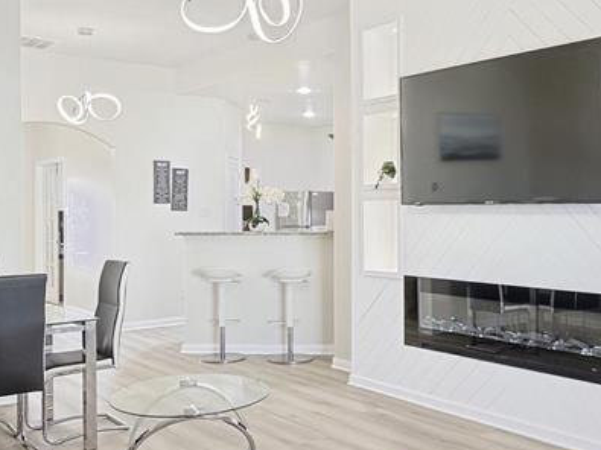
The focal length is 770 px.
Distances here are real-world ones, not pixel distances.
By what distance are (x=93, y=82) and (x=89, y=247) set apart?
1937 mm

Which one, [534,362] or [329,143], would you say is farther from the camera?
[329,143]

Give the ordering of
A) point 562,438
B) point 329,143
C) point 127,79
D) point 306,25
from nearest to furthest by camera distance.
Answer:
point 562,438, point 306,25, point 127,79, point 329,143

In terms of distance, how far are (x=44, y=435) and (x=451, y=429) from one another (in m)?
2.50

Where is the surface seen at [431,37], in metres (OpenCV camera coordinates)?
(0.93, -1.33, 5.31)

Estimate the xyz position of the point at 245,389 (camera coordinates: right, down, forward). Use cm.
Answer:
(-24, 76, 360)

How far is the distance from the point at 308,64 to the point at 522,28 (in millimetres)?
3251

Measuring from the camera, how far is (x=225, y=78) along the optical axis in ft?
27.7

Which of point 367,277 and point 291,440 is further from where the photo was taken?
point 367,277

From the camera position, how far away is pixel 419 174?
5.28 metres

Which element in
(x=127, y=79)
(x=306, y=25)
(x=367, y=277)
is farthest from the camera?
(x=127, y=79)

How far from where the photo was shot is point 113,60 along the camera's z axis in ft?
28.9

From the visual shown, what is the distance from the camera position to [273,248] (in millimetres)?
7465

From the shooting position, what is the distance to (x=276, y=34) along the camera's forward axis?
23.1 feet

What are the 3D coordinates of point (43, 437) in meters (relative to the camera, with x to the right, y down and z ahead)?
(-1.54, 1.29, 4.81)

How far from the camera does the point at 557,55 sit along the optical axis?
4.29 metres

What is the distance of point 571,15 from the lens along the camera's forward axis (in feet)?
14.2

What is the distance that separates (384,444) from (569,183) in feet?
6.10

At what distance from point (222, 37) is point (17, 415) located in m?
4.20

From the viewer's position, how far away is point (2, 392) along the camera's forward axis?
420cm

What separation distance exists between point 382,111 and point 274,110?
5442 mm

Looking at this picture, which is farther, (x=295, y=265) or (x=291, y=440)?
(x=295, y=265)

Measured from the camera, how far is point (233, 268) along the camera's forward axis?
7483mm
